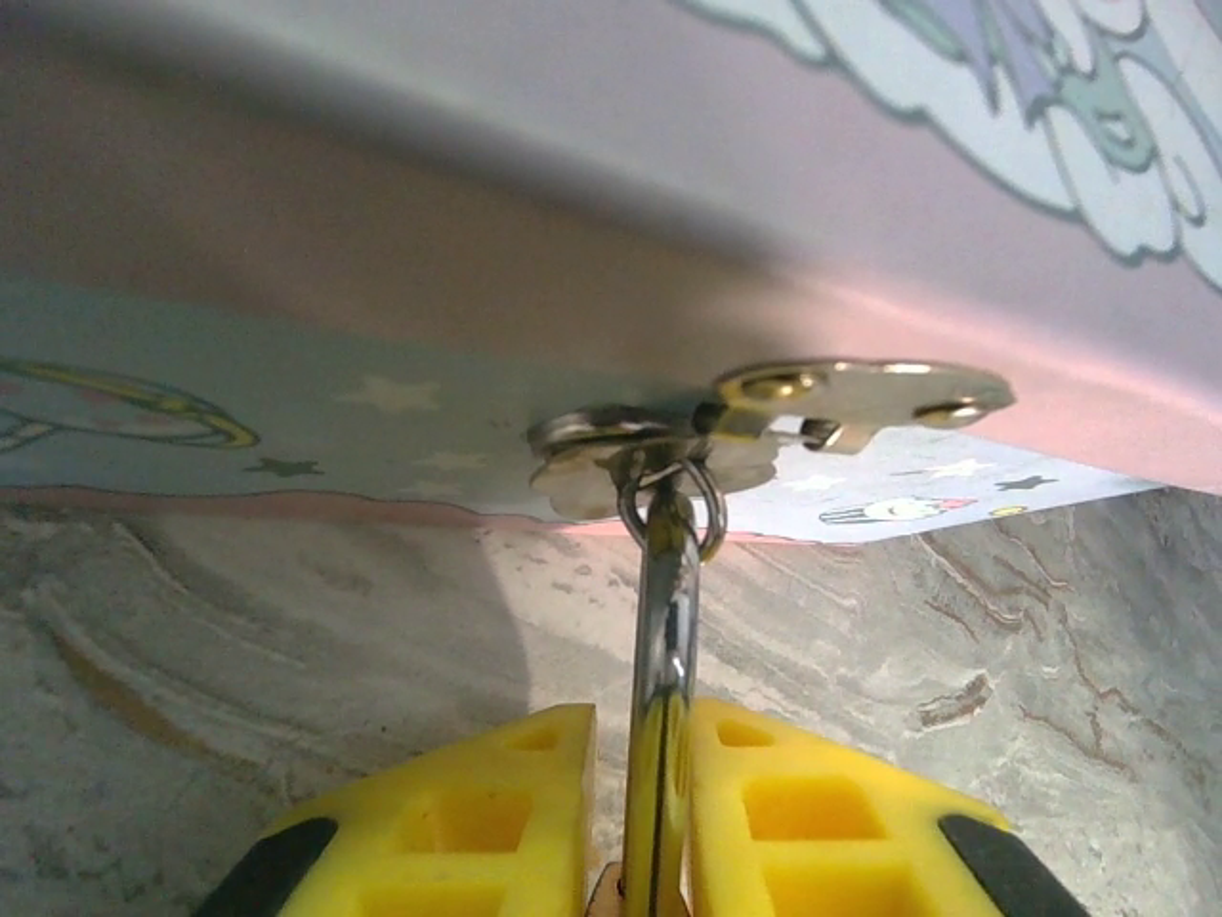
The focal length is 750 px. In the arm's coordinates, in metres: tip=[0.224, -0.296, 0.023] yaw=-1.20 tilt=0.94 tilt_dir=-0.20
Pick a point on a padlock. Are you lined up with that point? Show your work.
Padlock: pixel (663, 633)
Going straight down, the gripper lands at: (587, 737)
Error right in the picture ≈ -0.013 m (as if seen from straight overhead; perspective puts the point's pixel right of the landing spot)
Error up in the picture ≈ 0.011 m
Picture right, in the arm's axes = (cos(yaw), sin(yaw)) = (cos(-1.20), sin(-1.20)) = (0.362, -0.932)
Picture up, in the arm's axes = (-sin(yaw), cos(yaw)) = (0.932, 0.362)
Move = error right · picture right + error up · picture up = -0.013 · (0.362, -0.932) + 0.011 · (0.932, 0.362) = (0.006, 0.016) m
Goal = tip + move = (0.224, -0.296) + (0.006, 0.016) = (0.230, -0.280) m
Distance to move = √(0.006² + 0.016²) = 0.017 m
Lined up (within 0.02 m)? 0.017 < 0.02, so yes
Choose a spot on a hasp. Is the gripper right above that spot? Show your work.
Hasp: pixel (764, 405)
Going straight down, the gripper lands at: (587, 737)
Error right in the picture ≈ -0.024 m (as if seen from straight overhead; perspective puts the point's pixel right of the landing spot)
Error up in the picture ≈ 0.023 m
Picture right, in the arm's axes = (cos(yaw), sin(yaw)) = (cos(-1.20), sin(-1.20)) = (0.362, -0.932)
Picture up, in the arm's axes = (-sin(yaw), cos(yaw)) = (0.932, 0.362)
Move = error right · picture right + error up · picture up = -0.024 · (0.362, -0.932) + 0.023 · (0.932, 0.362) = (0.013, 0.031) m
Goal = tip + move = (0.224, -0.296) + (0.013, 0.031) = (0.237, -0.265) m
Distance to move = √(0.013² + 0.031²) = 0.034 m
Lined up (within 0.02 m)? 0.034 ≥ 0.02, so no
